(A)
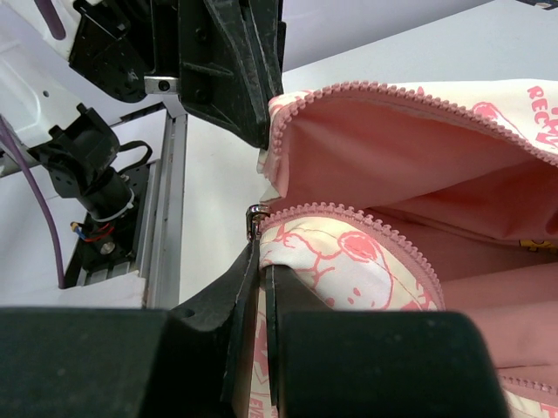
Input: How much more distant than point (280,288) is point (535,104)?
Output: 5.4 centimetres
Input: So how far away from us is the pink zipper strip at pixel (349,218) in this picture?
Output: 13.6 centimetres
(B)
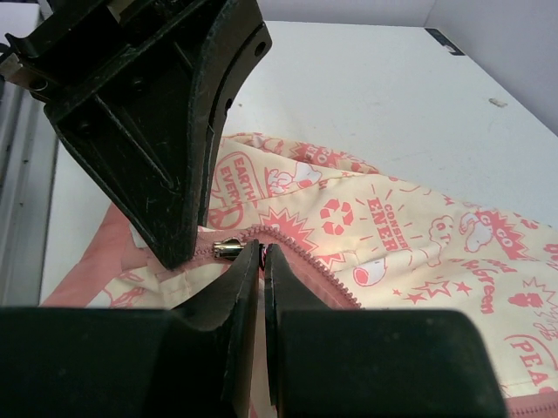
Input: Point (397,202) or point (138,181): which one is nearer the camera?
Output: Point (138,181)
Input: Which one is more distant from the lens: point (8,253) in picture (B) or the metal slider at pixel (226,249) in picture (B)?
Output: Point (8,253) in picture (B)
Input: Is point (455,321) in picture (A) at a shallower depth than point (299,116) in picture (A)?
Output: Yes
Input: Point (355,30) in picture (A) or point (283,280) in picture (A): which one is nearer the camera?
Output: Point (283,280) in picture (A)
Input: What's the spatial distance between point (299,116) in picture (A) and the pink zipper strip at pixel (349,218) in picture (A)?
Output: 4.4 centimetres
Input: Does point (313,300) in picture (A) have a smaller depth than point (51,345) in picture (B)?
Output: No
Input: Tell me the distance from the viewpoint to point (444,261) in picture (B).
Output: 27.3 centimetres
